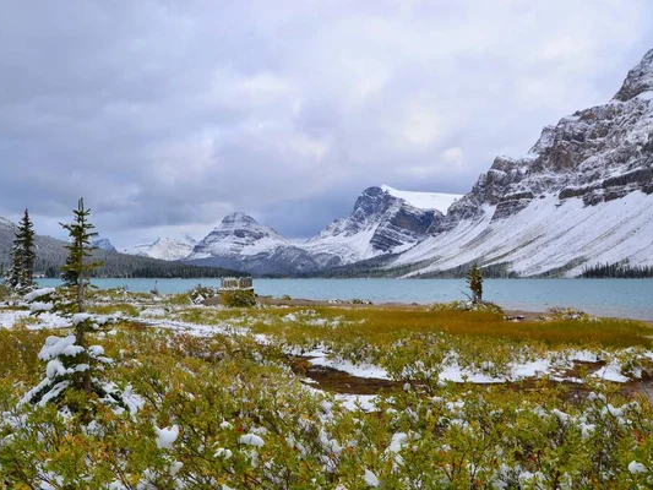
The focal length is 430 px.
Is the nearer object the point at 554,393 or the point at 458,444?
the point at 458,444

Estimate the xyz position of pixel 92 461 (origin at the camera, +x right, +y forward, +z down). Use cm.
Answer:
(-254, 462, 235)

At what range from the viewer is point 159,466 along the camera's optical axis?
3711 millimetres

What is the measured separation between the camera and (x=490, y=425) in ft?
16.9

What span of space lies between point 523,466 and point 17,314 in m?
28.5

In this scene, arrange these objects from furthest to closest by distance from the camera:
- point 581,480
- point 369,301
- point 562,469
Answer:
point 369,301 > point 581,480 > point 562,469

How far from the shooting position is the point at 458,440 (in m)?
3.87

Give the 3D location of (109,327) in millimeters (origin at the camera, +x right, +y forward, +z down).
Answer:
(-4488, 8817, 1720)

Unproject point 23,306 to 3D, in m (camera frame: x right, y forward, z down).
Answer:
(-21.18, 29.70, 4.36)

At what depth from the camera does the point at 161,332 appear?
17.2m

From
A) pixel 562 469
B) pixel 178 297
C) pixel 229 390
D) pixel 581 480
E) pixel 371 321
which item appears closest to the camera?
pixel 562 469

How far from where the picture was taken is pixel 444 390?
5807mm

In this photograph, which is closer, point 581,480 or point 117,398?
point 581,480

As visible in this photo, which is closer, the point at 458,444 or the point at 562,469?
the point at 562,469

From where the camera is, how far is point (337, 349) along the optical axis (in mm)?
14586

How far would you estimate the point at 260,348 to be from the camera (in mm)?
14249

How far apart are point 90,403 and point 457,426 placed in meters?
6.23

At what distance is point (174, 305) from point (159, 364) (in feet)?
92.2

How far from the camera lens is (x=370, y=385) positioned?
37.7ft

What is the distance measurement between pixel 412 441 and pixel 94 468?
288cm

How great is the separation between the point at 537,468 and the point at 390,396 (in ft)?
6.73

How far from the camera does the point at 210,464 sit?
3.62 meters

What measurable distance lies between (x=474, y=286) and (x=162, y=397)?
3337 centimetres
